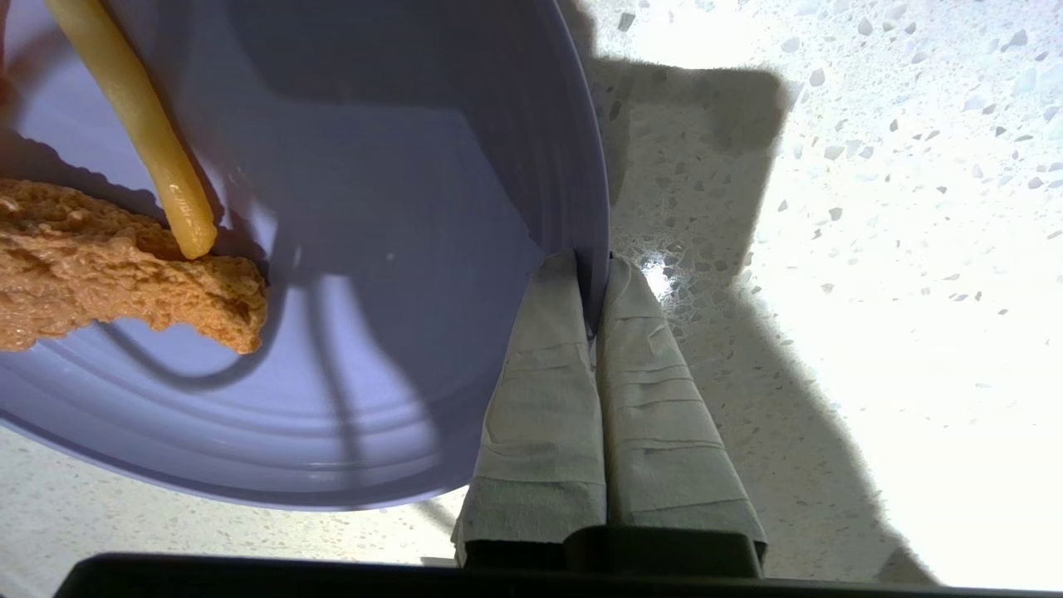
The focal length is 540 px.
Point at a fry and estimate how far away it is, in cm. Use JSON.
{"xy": [140, 125], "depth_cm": 12.4}
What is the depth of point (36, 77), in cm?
12.4
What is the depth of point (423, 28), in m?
0.112
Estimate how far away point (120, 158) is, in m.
0.134
